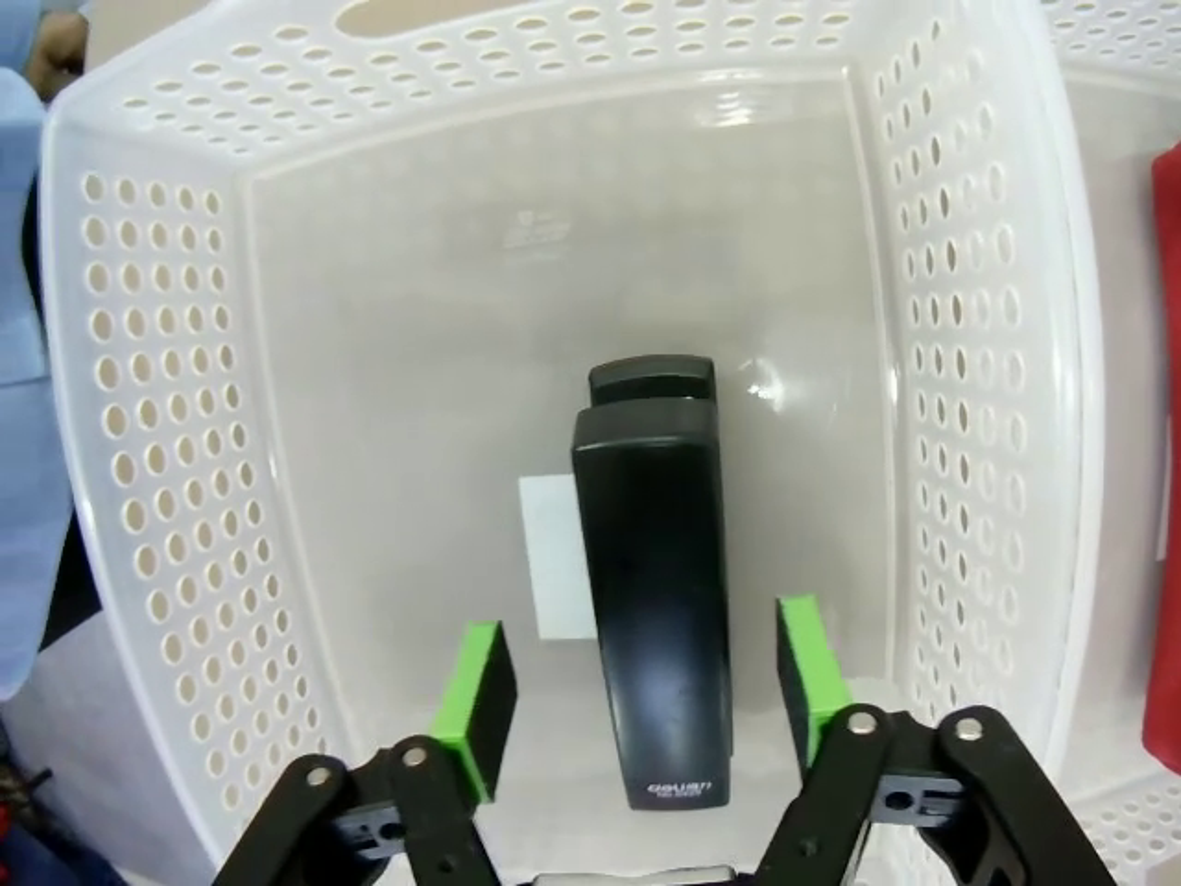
The stapler — how wide is it in reality? (Unit: meters) Tell me briefly. Approximately 0.028 metres.
Depth of the stapler from the viewer? (Unit: meters) Tell me briefly. Maybe 0.135 metres.
